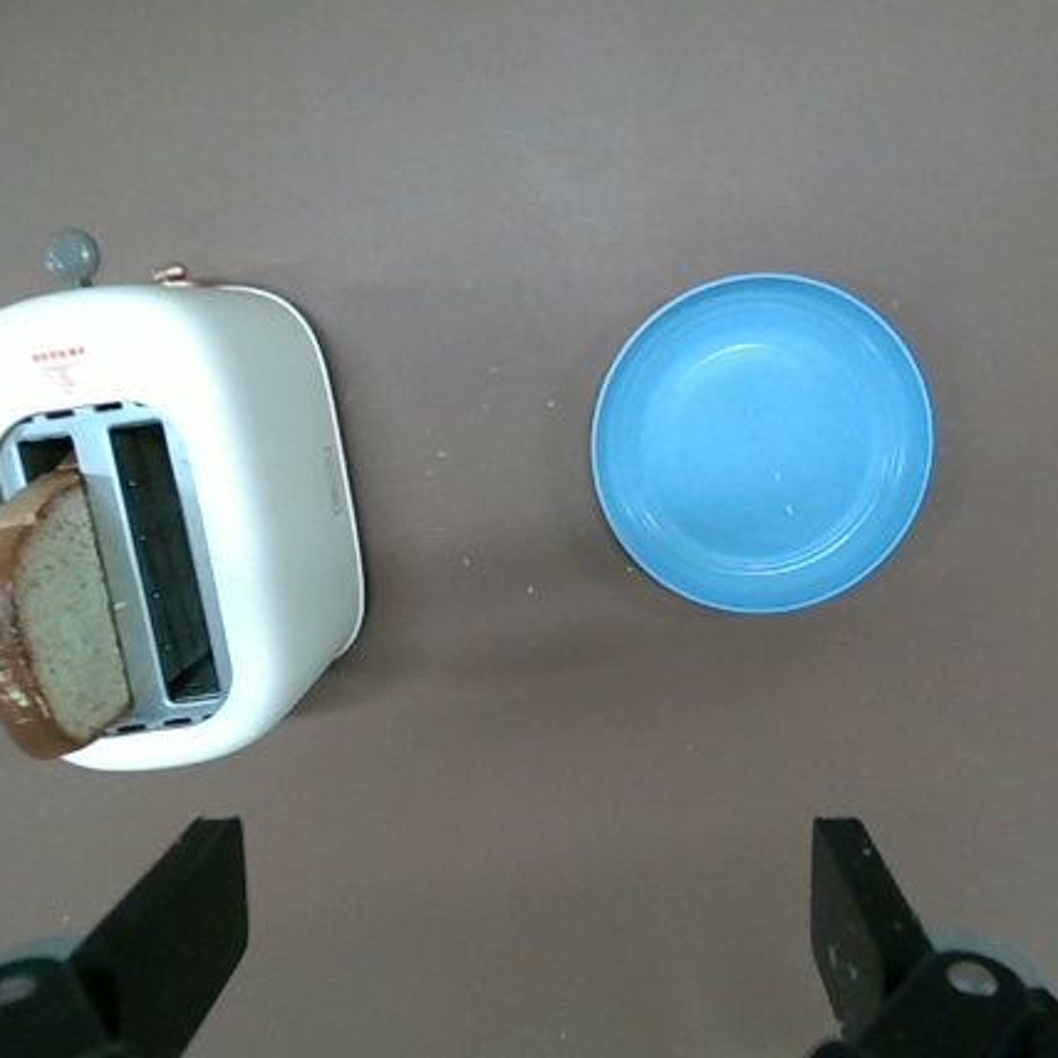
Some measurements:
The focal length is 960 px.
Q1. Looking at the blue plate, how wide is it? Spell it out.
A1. twenty centimetres

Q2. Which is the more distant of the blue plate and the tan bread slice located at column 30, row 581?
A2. the blue plate

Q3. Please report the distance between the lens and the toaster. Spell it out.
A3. forty-two centimetres

